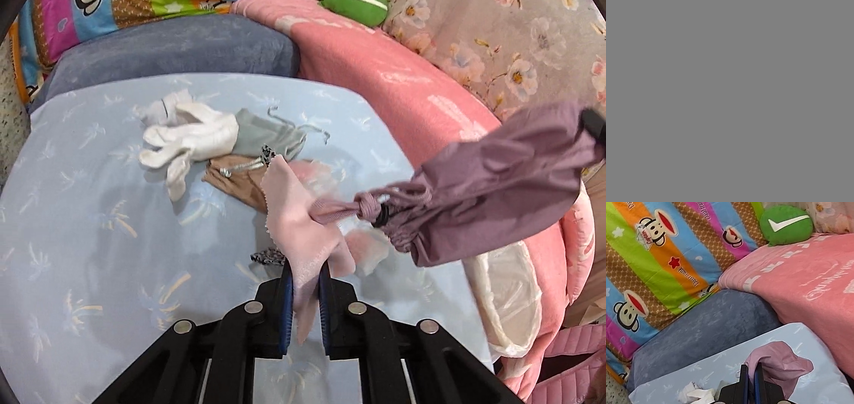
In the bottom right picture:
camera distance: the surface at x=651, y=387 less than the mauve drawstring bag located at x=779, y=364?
no
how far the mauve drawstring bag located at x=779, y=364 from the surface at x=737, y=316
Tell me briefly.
Around 662 millimetres, point to point.
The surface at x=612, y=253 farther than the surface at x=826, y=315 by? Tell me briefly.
Around 342 millimetres, I think.
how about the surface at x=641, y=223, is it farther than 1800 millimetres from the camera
no
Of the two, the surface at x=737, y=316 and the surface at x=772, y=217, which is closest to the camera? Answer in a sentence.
The nearer one is the surface at x=737, y=316.
